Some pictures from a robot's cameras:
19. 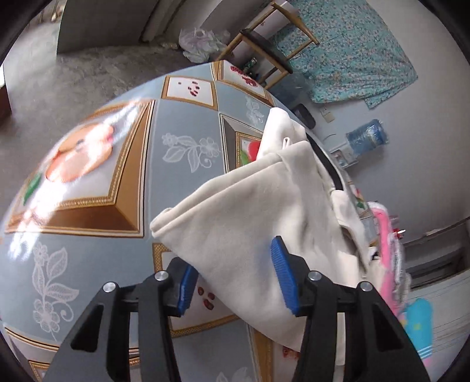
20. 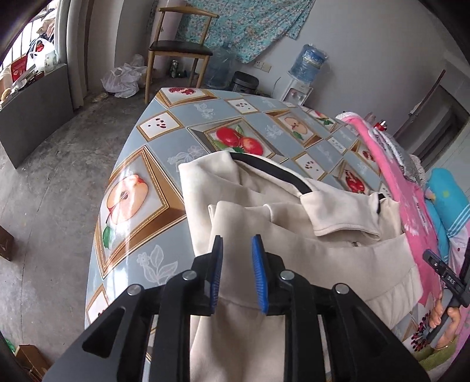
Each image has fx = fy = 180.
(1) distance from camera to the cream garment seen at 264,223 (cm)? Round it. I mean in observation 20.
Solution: 18 centimetres
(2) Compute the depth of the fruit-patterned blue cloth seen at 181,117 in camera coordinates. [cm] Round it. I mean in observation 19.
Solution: 16 centimetres
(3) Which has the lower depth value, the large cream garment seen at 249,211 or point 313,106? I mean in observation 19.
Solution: the large cream garment seen at 249,211
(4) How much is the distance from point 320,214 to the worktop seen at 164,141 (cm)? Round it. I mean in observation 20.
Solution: 24 centimetres
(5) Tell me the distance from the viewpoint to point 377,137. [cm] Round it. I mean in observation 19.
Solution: 115 centimetres
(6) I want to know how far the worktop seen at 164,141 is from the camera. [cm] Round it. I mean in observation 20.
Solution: 25 centimetres
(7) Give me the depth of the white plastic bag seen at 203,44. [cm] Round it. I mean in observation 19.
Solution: 90 centimetres
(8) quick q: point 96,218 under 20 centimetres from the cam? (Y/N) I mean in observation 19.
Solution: Y
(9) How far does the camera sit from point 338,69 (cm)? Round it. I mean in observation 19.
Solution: 109 centimetres
